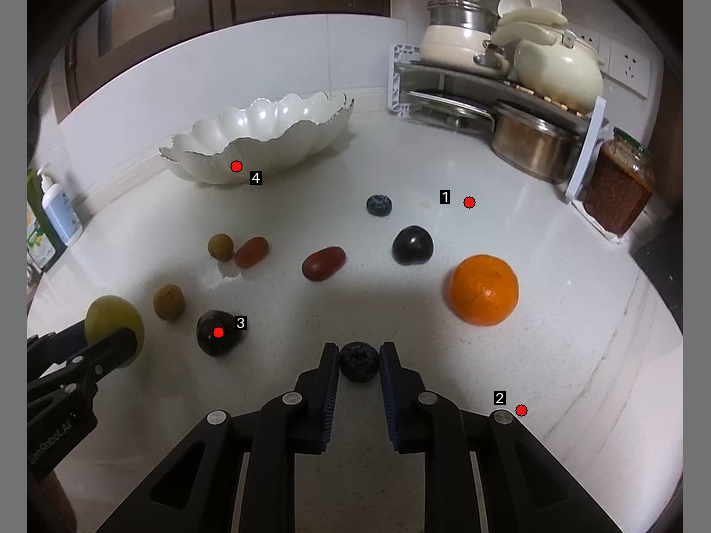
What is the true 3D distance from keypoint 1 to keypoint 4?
24.7 cm
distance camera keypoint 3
12.6 cm
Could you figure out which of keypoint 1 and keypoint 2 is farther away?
keypoint 1
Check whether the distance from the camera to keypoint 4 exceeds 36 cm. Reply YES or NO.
NO
